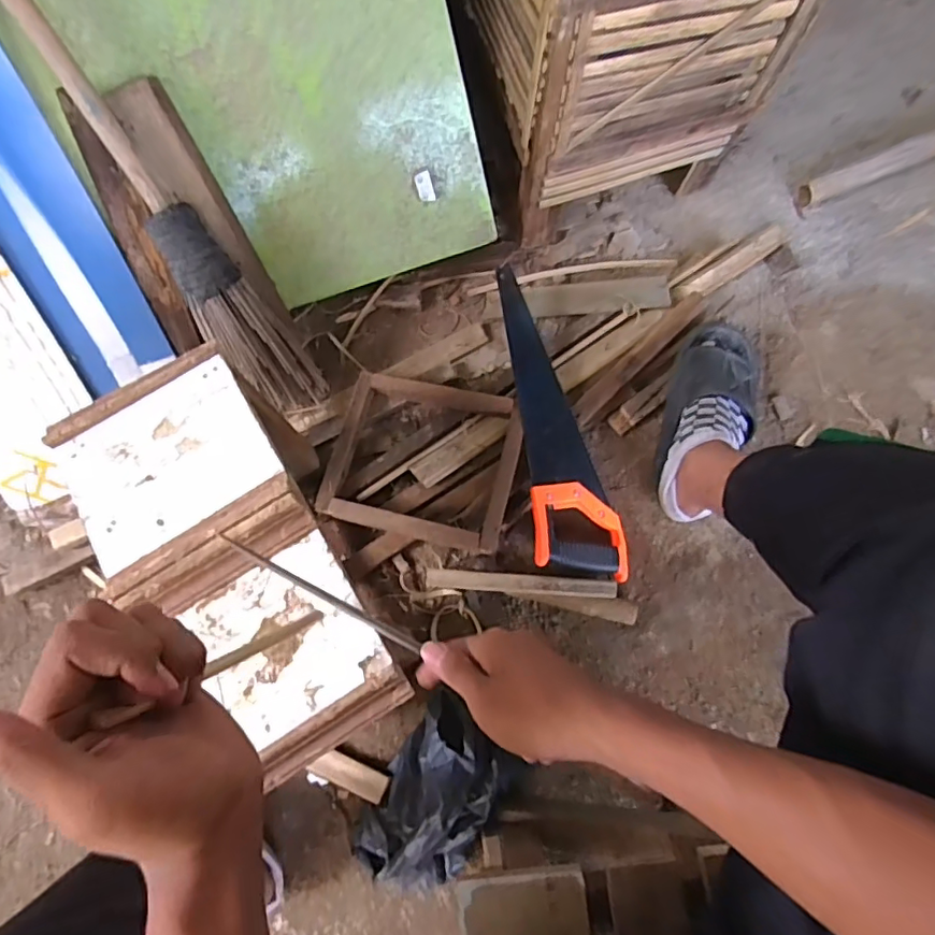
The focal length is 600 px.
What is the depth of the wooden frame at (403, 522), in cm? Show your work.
Edges: (336, 440), (512, 485)
True size ≈ 24.1 cm
Apparent size = √((512 − 336)² + (485 − 440)²) = 182 px
Distance = focal length × true size ÷ apparent size = 600 × 24.1 ÷ 182 = 79.5 cm
